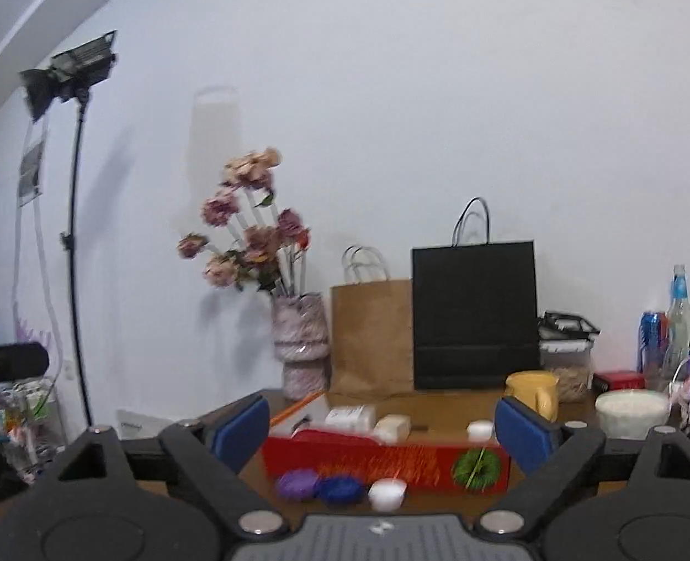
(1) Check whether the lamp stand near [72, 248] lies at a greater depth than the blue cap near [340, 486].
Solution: yes
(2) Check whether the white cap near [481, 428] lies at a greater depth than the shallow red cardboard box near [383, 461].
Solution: yes
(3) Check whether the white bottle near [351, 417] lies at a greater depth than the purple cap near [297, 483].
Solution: yes
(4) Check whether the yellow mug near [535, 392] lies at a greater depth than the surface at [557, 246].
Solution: no
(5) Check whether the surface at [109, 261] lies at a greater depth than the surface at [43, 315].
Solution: no
